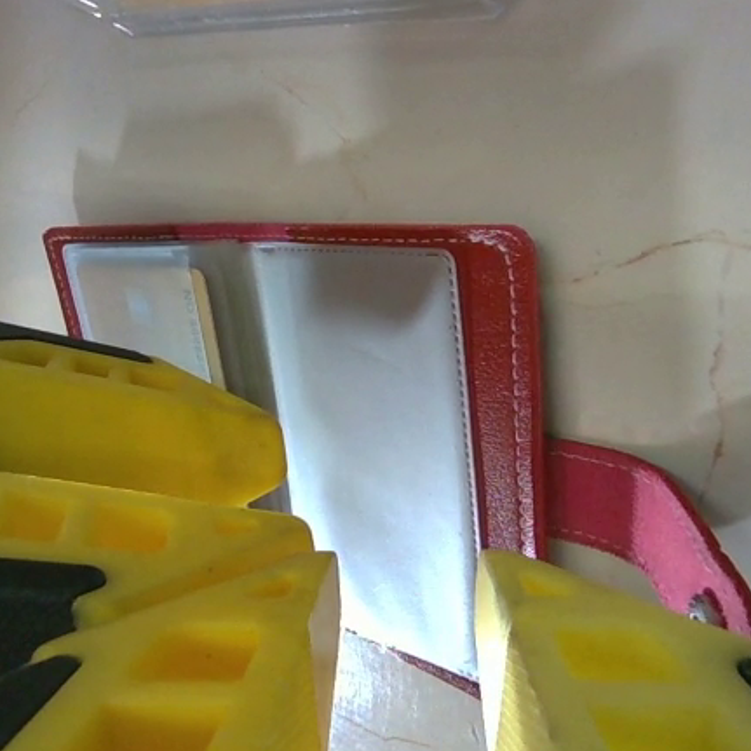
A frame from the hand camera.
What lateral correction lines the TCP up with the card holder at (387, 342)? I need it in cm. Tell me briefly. Maybe 0.4 centimetres to the left.
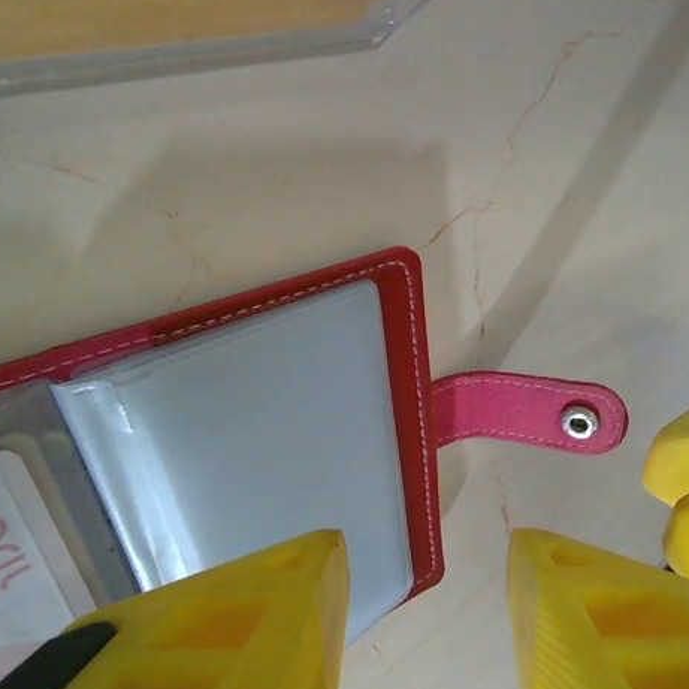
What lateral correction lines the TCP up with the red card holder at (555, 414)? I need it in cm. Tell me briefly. Maybe 3.4 centimetres to the right.
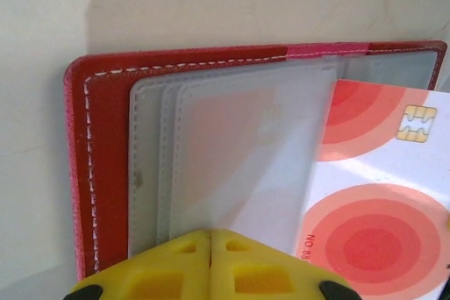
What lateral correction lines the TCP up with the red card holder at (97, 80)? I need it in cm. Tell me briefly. Maybe 2.1 centimetres to the left.
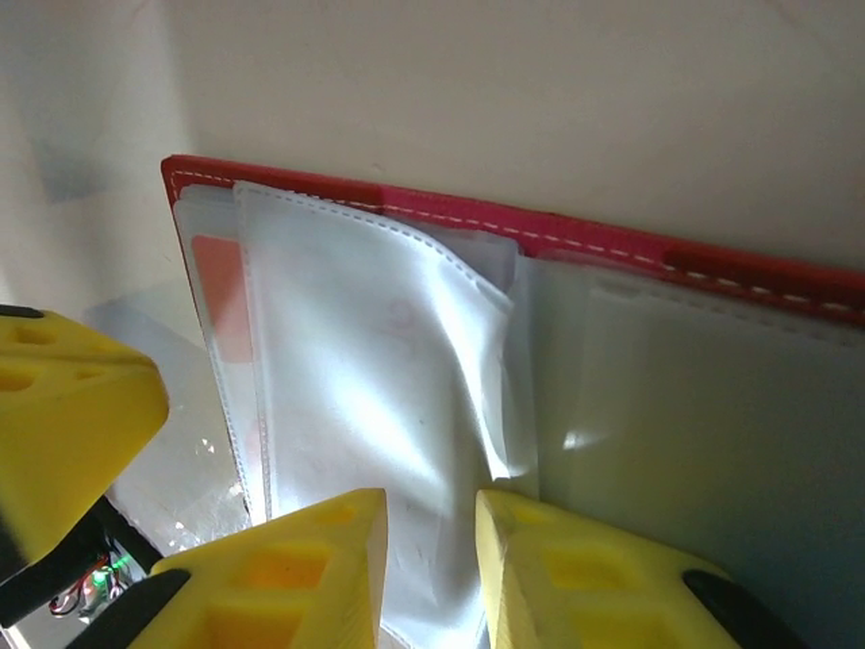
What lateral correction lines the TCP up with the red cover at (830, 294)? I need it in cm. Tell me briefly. Maybe 3.7 centimetres to the right.
